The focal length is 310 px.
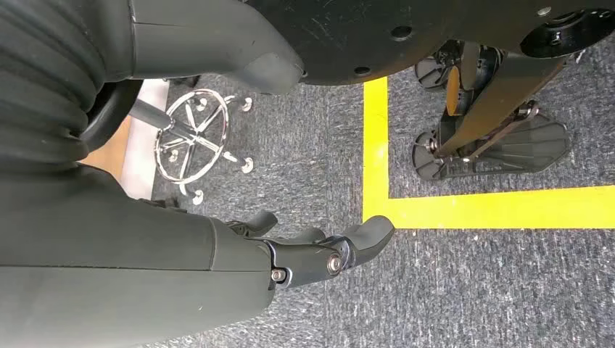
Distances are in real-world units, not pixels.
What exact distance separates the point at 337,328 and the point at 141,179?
1.120m

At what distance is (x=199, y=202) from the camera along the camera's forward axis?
3.992 feet

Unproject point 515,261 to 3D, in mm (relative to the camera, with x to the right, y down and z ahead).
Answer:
(370, 148, 548)

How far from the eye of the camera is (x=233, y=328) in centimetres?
99.1

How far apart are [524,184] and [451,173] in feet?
0.409

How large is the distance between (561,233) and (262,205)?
0.739 m

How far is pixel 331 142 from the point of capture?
0.854 metres

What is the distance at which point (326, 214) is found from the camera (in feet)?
2.703

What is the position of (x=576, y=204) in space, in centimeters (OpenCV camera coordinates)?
(44.4, 4.4, 50.9)

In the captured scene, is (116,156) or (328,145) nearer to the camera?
(328,145)

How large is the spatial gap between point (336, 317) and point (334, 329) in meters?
0.029

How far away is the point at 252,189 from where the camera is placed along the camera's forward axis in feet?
3.398

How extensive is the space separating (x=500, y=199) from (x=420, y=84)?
30.9cm

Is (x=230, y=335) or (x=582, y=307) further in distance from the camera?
(x=230, y=335)

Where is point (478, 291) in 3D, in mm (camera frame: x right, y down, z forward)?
(319, 210, 575)

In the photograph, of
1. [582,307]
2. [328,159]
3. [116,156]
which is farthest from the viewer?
[116,156]

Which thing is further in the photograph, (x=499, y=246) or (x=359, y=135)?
(x=359, y=135)

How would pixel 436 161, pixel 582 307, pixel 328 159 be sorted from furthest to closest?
pixel 328 159
pixel 436 161
pixel 582 307

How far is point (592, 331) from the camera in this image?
1.550 ft

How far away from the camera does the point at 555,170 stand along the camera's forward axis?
53.5 centimetres

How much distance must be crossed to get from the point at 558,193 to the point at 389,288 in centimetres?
36.4

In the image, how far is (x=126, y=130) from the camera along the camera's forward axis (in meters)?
1.438

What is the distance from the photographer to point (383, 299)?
0.689m
